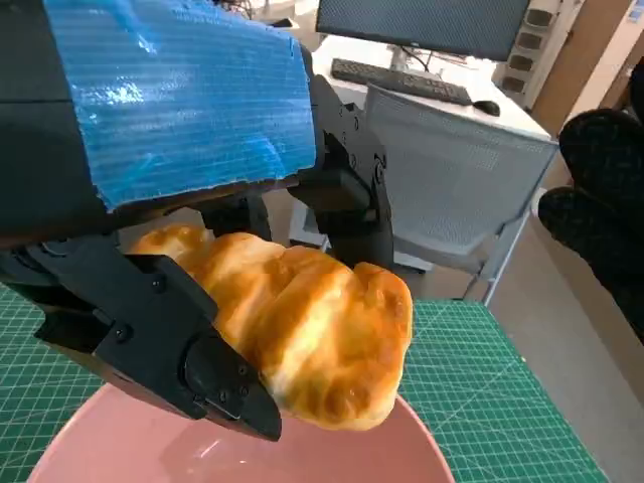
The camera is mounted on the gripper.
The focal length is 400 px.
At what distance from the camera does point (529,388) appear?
37.3 cm
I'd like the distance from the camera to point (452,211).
87.6 cm
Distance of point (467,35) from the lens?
92.4 cm
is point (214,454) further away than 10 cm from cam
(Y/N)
Y
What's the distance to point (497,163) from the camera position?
79.2 cm
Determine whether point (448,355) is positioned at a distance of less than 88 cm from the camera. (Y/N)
Y
